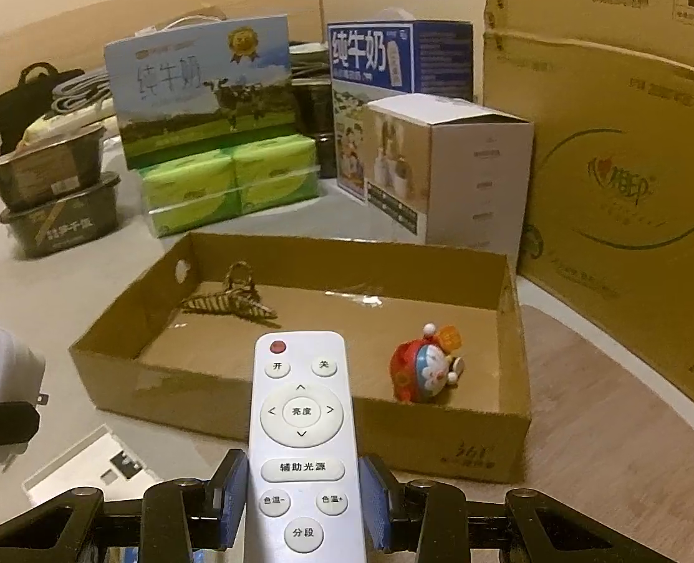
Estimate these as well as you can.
how much further is the hair clip at (233, 298) than the white box at (90, 472) from the cam
a. 15.7 cm
b. 10.8 cm
c. 5.1 cm
d. 7.4 cm
a
how much further is pixel (514, 40) than the remote at (303, 444) from the cam
a. 28.5 cm
b. 54.3 cm
a
how much further is pixel (615, 308) than the table at (585, 463) from the cam
a. 46.0 cm
b. 23.1 cm
c. 5.8 cm
d. 11.6 cm
d
how much further is pixel (525, 32) than pixel (91, 466) from the cam
a. 11.6 cm
b. 19.0 cm
a
how much further is pixel (303, 192) than pixel (272, 473) from the cam
a. 58.2 cm
b. 26.9 cm
c. 12.4 cm
d. 5.7 cm
a
How far away does pixel (105, 94) sit from the point where this was shot?
a. 57.7 cm
b. 110.9 cm
b
how far is the table at (585, 463) from the white box at (90, 472) in real life
a. 37.0 cm
b. 21.0 cm
a
